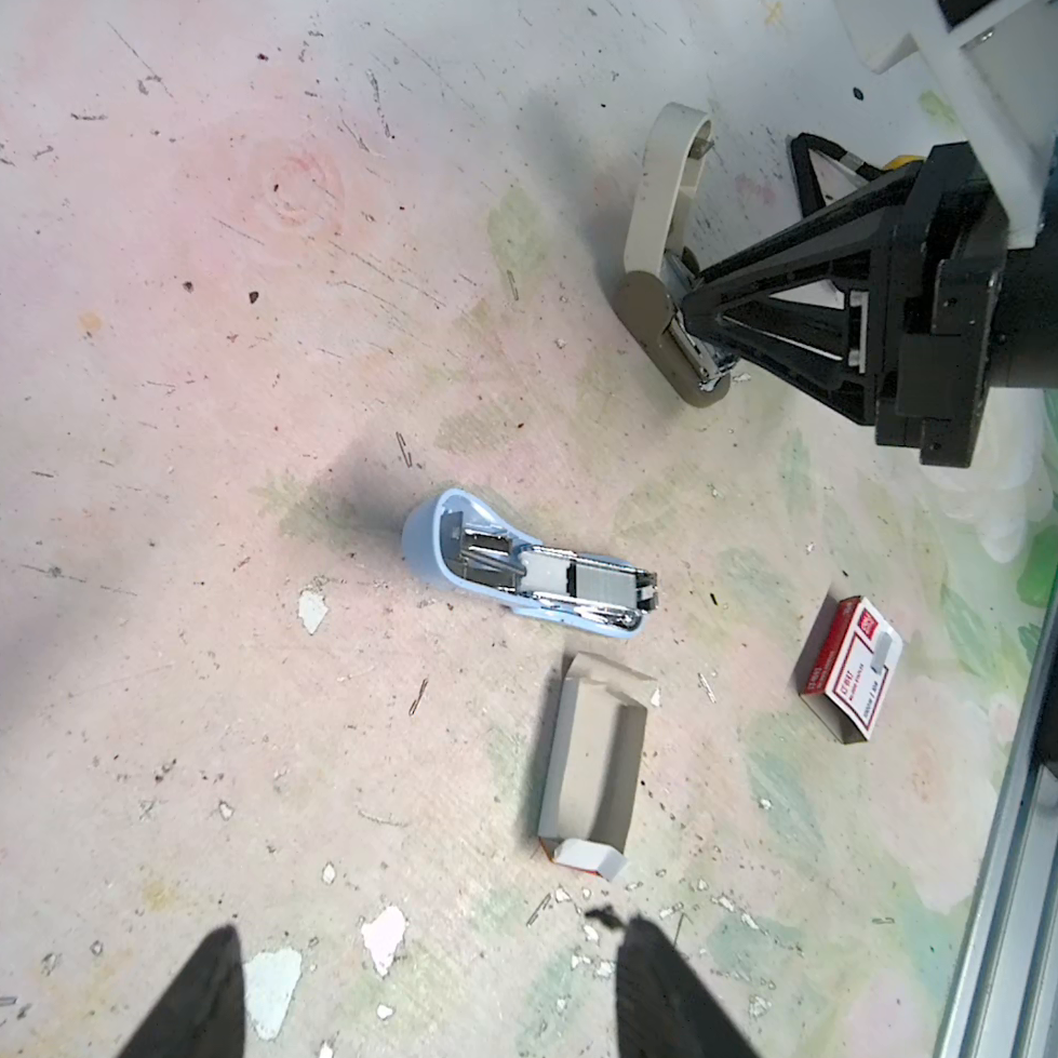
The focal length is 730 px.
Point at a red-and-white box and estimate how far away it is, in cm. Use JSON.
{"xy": [861, 648], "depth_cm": 31.2}
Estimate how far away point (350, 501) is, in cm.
24.4
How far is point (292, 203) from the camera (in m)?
0.260
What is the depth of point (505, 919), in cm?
23.5
